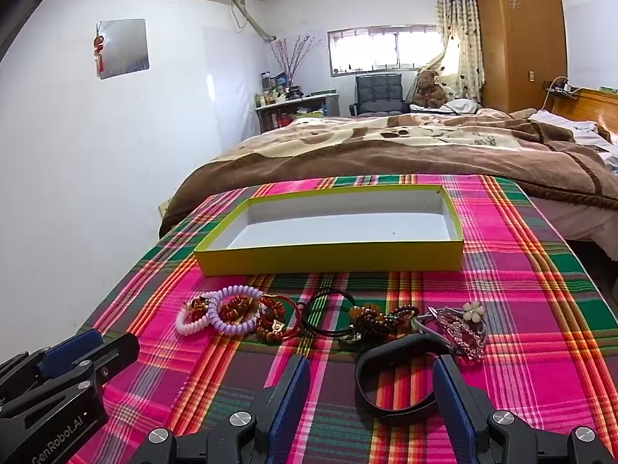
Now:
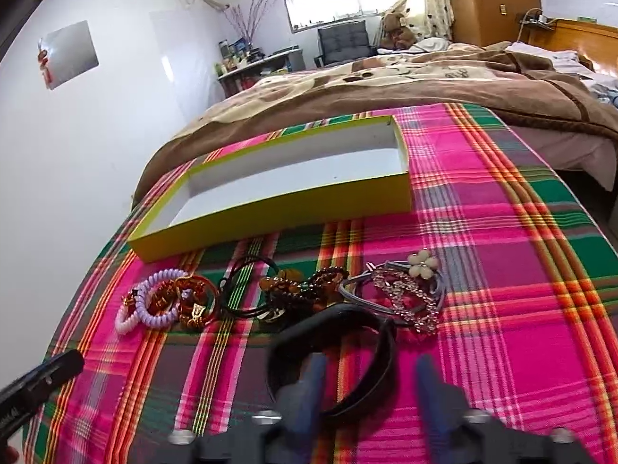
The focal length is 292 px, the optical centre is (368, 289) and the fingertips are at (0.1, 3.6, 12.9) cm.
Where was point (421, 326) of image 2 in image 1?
[473, 355]
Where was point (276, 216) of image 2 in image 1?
[343, 259]
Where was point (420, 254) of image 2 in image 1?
[473, 304]
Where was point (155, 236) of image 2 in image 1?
[220, 253]
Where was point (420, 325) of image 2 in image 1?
[472, 354]
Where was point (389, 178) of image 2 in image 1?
[443, 243]
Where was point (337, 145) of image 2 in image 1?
[389, 204]
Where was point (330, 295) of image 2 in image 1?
[400, 327]
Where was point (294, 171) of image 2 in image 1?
[351, 221]
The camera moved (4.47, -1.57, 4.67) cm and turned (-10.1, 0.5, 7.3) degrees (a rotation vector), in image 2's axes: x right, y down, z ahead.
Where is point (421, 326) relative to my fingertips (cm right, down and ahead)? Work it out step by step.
Match in image 1: (473, 355)
Lens distortion: too large to triangulate
Depth ≈ 13.7 cm
Right of the camera = (x − centre x) × depth ÷ focal length = (421 − 368) × 13.7 ÷ 292 = 2.5 cm
Down from the camera = (y − centre y) × depth ÷ focal length = (326 − 289) × 13.7 ÷ 292 = 1.7 cm
Offset = (right, down, depth) − fingertips = (2.5, 1.7, 13.7) − (0.1, 3.6, 12.9) = (2.4, -1.9, 0.8) cm
Between the fingers? maybe
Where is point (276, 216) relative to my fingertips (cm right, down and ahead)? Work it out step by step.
Match in image 1: (343, 259)
Lens distortion: too large to triangulate
Depth ≈ 20.6 cm
Right of the camera ≈ -6.9 cm
Down from the camera ≈ -5.4 cm
Offset = (right, down, depth) − fingertips = (-6.9, -5.4, 20.6) − (0.1, 3.6, 12.9) = (-7.0, -9.0, 7.7) cm
Between the fingers? no
